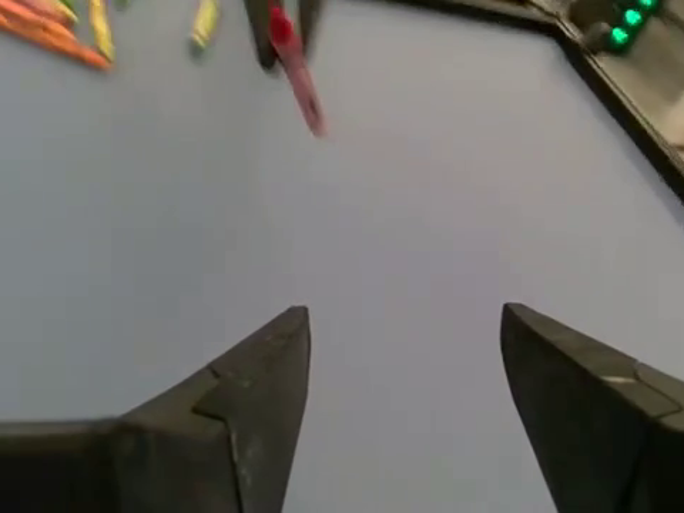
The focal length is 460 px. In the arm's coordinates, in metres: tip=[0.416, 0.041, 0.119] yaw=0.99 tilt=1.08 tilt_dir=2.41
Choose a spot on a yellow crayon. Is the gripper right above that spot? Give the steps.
Yellow crayon: at (107, 49)
Spot straight below the gripper: (309, 473)
Offset right in the picture ≈ -0.170 m
Offset up in the picture ≈ 0.268 m
Picture right, in the arm's axes = (cos(yaw), sin(yaw)) = (cos(0.99), sin(0.99)) = (0.549, 0.836)
Picture up, in the arm's axes = (-sin(yaw), cos(yaw)) = (-0.836, 0.549)
Move = offset right × picture right + offset up × picture up = -0.170 × (0.549, 0.836) + 0.268 × (-0.836, 0.549) = (-0.317, 0.005) m
Target = tip + move = (0.416, 0.041) + (-0.317, 0.005) = (0.099, 0.046) m
Distance to move = √((-0.317)² + 0.005²) = 0.317 m
Lined up (within 0.02 m)? 0.317 ≥ 0.02, so no
